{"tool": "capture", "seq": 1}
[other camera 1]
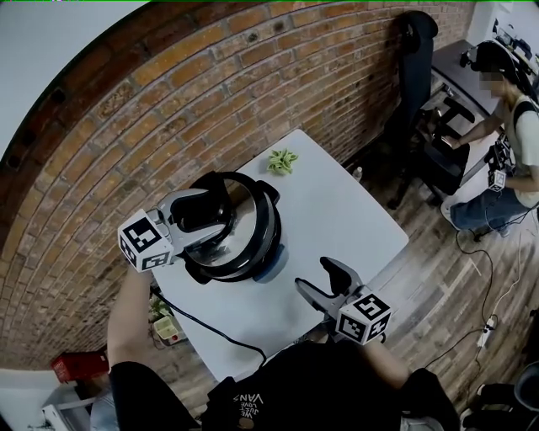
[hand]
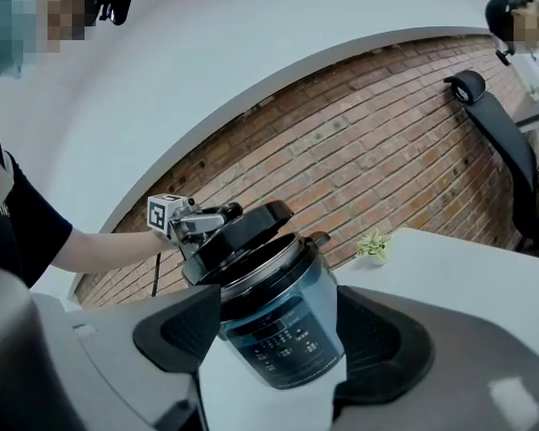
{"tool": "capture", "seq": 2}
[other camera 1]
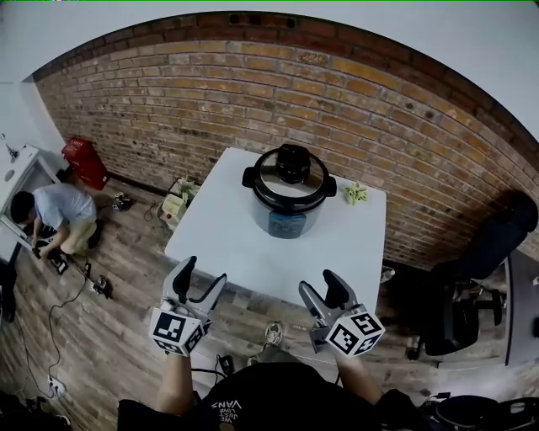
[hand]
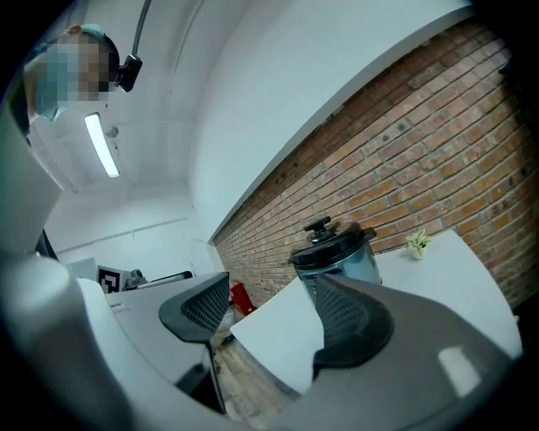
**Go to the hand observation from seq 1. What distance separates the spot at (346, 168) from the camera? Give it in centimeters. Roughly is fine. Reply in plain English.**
In camera coordinates, the spot at (346, 168) has a depth of 52 centimeters.

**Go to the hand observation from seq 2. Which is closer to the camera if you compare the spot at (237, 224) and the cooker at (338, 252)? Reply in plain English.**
Between the cooker at (338, 252) and the spot at (237, 224), the nearer to the camera turns out to be the cooker at (338, 252).

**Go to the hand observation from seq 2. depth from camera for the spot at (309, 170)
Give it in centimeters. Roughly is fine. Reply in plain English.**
The range from the camera to the spot at (309, 170) is 68 centimeters.

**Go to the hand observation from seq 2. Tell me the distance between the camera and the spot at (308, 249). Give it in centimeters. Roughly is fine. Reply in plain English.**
The photo places the spot at (308, 249) at a depth of 34 centimeters.

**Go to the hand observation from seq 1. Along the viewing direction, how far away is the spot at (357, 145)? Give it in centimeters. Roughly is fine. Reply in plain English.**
The camera depth at the spot at (357, 145) is 51 centimeters.

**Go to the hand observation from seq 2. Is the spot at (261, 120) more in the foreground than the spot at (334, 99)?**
no

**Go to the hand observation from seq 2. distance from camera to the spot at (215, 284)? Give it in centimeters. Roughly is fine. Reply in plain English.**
The distance from the camera to the spot at (215, 284) is 7 centimeters.

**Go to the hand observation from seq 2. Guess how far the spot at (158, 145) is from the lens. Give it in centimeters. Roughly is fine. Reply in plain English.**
The camera is separated from the spot at (158, 145) by 170 centimeters.

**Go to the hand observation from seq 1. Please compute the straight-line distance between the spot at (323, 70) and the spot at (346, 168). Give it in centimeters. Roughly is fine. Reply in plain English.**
Measured in 3D, the distance from the spot at (323, 70) to the spot at (346, 168) is 45 centimeters.

